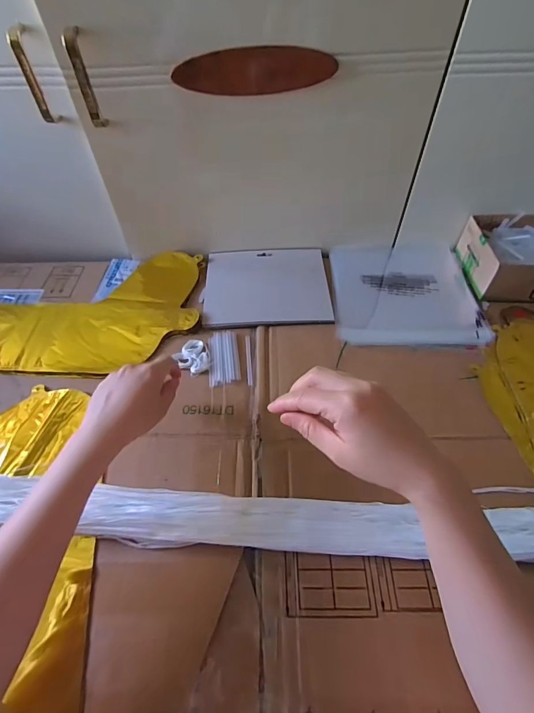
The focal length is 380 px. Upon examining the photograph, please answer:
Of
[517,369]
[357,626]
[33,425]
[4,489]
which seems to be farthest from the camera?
[517,369]

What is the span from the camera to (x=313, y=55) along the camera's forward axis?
425 mm

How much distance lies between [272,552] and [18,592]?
0.710 feet

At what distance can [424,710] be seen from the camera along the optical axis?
1.101 feet

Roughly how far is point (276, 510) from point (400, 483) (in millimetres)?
172

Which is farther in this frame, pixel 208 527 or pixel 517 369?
pixel 517 369

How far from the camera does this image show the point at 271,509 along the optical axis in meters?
0.41

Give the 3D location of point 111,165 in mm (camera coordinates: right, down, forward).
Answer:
(-240, -294, 556)

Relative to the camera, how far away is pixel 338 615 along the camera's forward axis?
1.209 ft

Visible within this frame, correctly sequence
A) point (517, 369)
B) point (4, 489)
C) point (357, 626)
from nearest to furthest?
point (357, 626) → point (4, 489) → point (517, 369)

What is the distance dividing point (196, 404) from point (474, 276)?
0.47 metres

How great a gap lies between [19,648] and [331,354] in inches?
16.45

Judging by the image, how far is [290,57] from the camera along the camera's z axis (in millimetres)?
423

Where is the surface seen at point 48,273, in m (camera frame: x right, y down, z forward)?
(-0.380, -0.146, 0.640)

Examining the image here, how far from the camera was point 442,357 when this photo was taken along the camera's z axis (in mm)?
522

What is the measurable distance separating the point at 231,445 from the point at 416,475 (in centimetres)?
23.6

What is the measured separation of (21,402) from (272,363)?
0.33 metres

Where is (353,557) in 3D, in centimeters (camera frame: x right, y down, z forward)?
(8.4, 19.4, 39.0)

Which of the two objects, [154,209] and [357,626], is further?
[154,209]

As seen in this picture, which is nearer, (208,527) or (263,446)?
(208,527)

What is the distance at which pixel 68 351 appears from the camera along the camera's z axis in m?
0.53

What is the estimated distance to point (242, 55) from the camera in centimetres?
41.7

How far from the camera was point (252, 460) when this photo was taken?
0.44 metres
